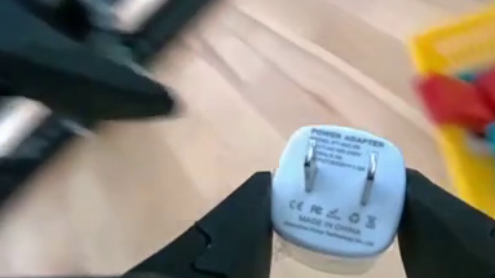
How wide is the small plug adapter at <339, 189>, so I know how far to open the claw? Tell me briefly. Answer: roughly 0.030 m
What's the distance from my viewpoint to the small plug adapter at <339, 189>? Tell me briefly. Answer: It's 0.095 m away.
